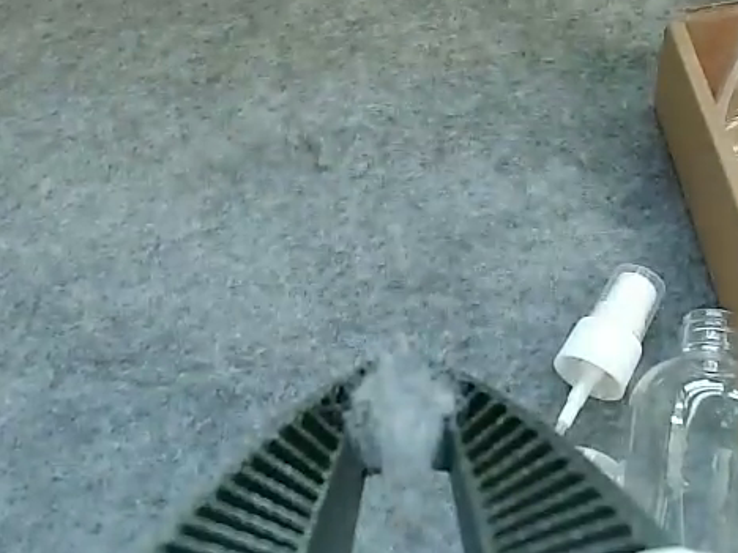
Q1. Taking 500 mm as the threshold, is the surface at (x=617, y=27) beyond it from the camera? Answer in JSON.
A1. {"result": false}

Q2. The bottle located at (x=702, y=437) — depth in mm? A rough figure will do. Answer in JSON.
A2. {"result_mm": 207}

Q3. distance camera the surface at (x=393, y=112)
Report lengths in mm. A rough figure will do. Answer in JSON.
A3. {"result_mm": 294}

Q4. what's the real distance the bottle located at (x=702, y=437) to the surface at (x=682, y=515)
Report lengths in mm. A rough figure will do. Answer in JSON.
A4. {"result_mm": 24}

